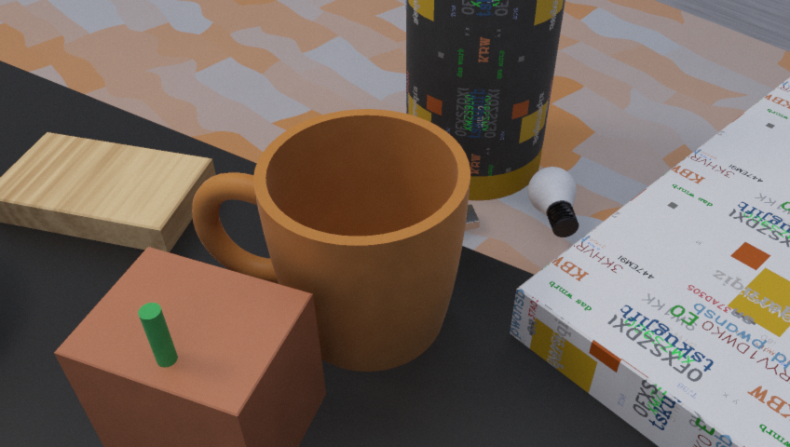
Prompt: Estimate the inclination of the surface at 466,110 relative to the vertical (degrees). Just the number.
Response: 0

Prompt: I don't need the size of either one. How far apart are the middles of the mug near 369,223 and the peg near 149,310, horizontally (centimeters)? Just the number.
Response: 8.7

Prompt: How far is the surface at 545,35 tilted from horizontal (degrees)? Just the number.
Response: 90

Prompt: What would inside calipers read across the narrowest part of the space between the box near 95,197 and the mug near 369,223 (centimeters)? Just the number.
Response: 3.8

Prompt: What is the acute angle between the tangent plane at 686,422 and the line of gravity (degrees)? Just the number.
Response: 0

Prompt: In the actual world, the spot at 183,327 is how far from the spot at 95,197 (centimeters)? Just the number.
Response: 13.5

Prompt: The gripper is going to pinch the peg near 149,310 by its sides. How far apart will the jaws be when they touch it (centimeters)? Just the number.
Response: 0.6

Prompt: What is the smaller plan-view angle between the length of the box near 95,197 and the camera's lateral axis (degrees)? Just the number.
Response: 15

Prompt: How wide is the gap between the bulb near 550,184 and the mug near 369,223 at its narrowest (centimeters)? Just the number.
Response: 5.5

